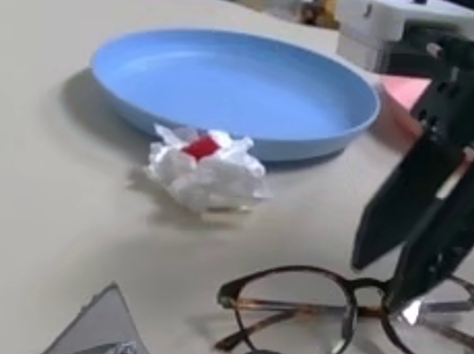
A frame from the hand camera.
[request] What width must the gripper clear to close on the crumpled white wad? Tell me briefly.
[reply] Around 1.7 inches, I'd say.
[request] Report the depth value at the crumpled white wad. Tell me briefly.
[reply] About 16.1 inches.
